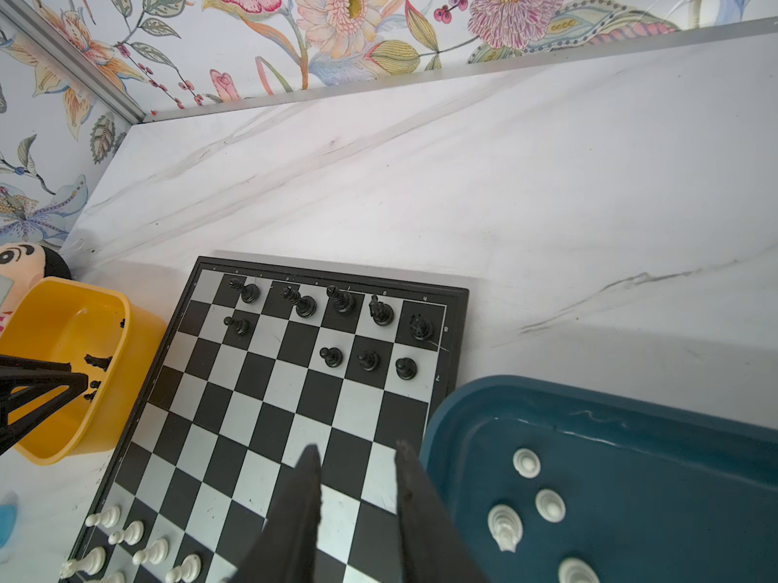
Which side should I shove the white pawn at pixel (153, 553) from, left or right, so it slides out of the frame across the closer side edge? right
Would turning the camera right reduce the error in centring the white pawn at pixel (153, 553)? no
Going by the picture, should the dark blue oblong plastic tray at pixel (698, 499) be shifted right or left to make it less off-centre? left
